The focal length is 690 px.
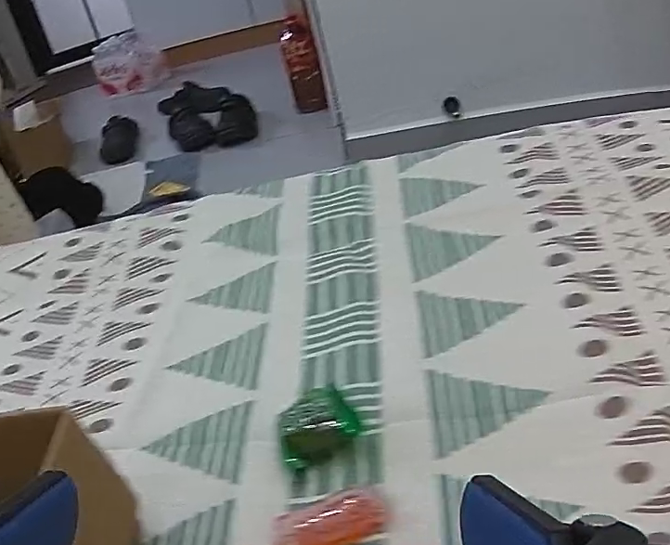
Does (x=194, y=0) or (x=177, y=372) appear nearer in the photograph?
(x=177, y=372)

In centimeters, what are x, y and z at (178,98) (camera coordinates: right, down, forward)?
(-48.7, -55.6, 211.5)

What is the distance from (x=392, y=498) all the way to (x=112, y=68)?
2.425 m

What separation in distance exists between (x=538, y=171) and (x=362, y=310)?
0.691 ft

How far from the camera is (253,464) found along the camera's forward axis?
0.382m

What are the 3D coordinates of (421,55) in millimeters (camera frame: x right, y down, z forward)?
(205, -499, 1535)

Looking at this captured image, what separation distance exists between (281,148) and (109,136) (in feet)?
1.890

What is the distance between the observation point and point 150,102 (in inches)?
91.62

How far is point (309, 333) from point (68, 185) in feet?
4.439

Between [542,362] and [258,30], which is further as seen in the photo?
[258,30]

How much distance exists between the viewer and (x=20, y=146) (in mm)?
1948

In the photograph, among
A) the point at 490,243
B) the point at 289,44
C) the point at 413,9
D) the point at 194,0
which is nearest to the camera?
the point at 490,243

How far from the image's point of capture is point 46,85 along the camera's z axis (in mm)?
2957

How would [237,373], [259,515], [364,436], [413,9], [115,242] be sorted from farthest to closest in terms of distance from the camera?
[413,9]
[115,242]
[237,373]
[364,436]
[259,515]

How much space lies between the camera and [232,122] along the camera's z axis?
185.9cm

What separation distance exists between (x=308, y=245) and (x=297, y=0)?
4.789 ft

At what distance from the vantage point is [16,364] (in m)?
0.527

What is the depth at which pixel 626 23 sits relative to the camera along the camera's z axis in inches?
57.04

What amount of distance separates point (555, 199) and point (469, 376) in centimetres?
19.8

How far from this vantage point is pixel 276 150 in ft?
5.905

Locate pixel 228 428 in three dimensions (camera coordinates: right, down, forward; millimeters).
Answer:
(-64, 94, 409)

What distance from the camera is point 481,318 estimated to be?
0.444 m

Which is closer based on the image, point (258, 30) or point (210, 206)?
point (210, 206)
